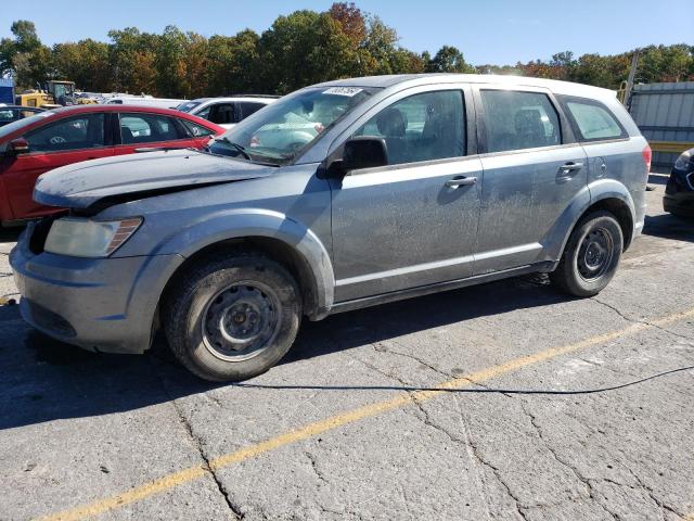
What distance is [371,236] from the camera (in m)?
3.78

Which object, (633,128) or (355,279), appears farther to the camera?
(633,128)

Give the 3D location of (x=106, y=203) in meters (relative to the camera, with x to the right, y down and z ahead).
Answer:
(-1.30, -0.31, 3.18)

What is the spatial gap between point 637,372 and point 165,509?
116 inches

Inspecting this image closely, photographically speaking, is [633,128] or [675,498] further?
[633,128]

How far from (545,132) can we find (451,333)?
176 centimetres

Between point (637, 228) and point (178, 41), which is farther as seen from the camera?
point (178, 41)

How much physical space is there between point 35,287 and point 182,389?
39.3 inches

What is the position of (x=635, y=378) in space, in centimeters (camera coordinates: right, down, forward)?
(182, 74, 371)

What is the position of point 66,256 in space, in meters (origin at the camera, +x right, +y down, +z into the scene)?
(-1.53, -0.02, 3.22)

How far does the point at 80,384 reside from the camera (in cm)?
348

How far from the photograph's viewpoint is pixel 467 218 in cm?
416

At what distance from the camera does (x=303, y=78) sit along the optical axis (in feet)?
176

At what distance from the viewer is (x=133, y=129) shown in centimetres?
745

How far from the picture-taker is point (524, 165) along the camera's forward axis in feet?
14.4

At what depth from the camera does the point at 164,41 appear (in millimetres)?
76438

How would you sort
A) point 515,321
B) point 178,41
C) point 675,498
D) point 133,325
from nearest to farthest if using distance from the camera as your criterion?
point 675,498
point 133,325
point 515,321
point 178,41

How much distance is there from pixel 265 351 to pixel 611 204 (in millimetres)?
3285

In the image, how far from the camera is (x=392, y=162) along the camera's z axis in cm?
389

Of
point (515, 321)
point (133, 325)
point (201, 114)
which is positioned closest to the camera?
point (133, 325)

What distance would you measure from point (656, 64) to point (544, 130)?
8479 cm

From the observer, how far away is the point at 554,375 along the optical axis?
12.2 feet

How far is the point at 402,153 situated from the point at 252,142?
3.49 ft
